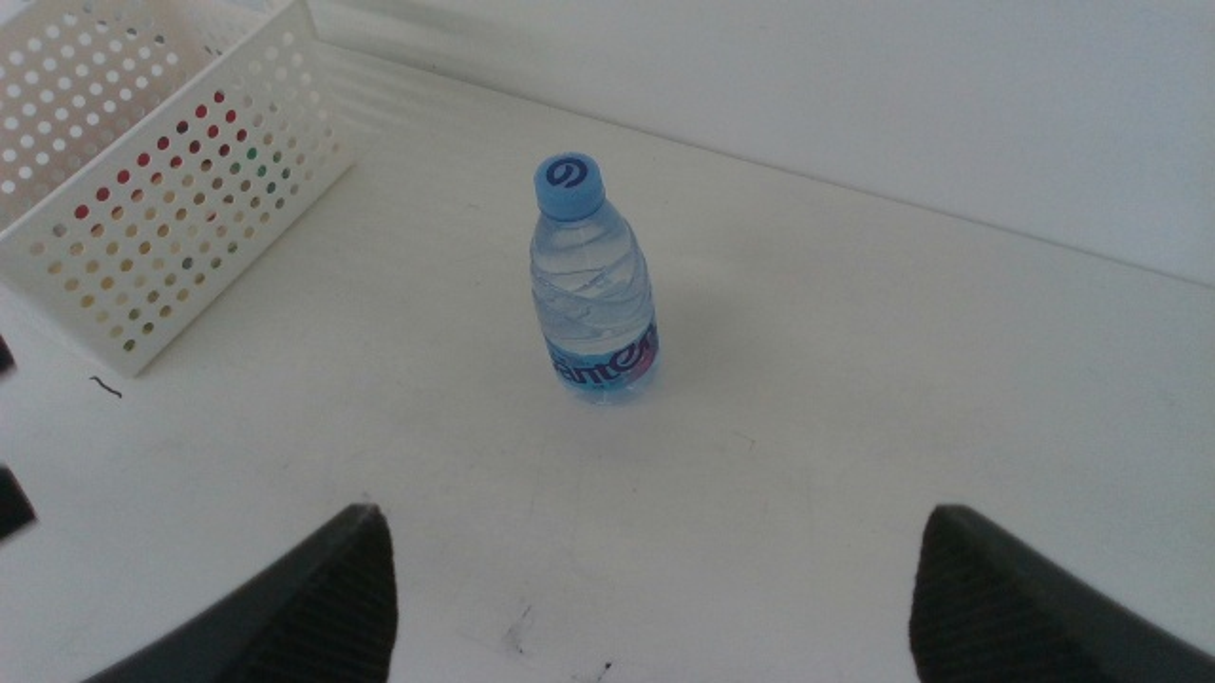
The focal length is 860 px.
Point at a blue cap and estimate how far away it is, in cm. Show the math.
Location: (566, 173)
Opposite edges: (563, 153), (575, 219)
Apparent span = √((575 − 563)² + (219 − 153)²) = 67 px
Actual span ≈ 3.1 cm
Distance from the camera = focal length × actual span / apparent span = 860 × 3.1 / 67 = 39.8 cm
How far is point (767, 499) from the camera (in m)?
0.48
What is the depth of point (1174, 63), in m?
0.44
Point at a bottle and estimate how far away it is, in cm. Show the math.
Location: (593, 295)
Opposite edges: (532, 287), (646, 269)
Apparent span = √((646 − 532)² + (287 − 269)²) = 115 px
Actual span ≈ 6.1 cm
Distance from the camera = focal length × actual span / apparent span = 860 × 6.1 / 115 = 45.6 cm
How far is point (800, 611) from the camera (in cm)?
44.5
